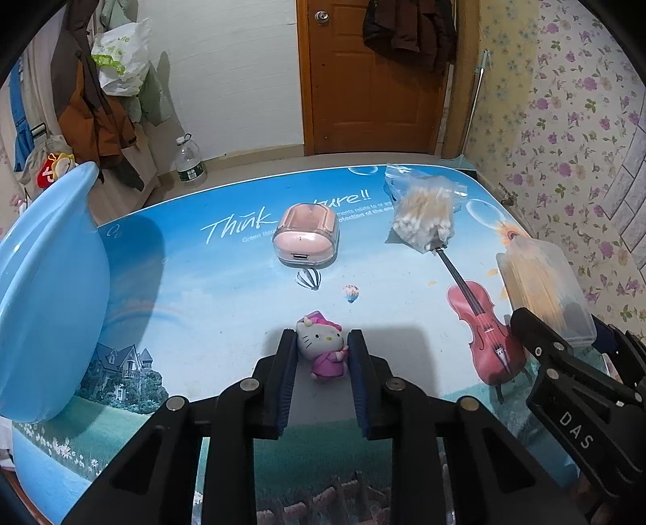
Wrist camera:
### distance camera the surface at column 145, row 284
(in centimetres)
Approximately 16 cm

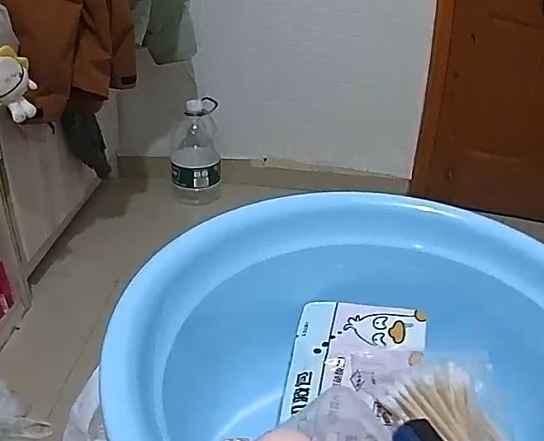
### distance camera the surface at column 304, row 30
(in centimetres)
Approximately 149 cm

